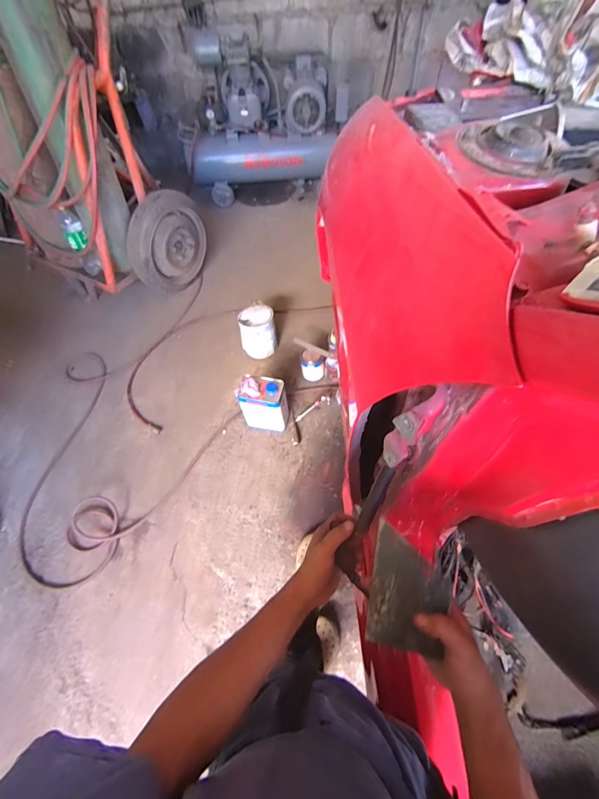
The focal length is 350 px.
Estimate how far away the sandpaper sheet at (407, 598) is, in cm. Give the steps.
Endpoints: (391, 525), (375, 644)
Real size ~ 13.3 cm
Apparent size = sqrt((391 - 375)**2 + (644 - 525)**2) = 120 px
Distance = focal length * real size / apparent size = 350 * 13.3 / 120 = 38.8 cm
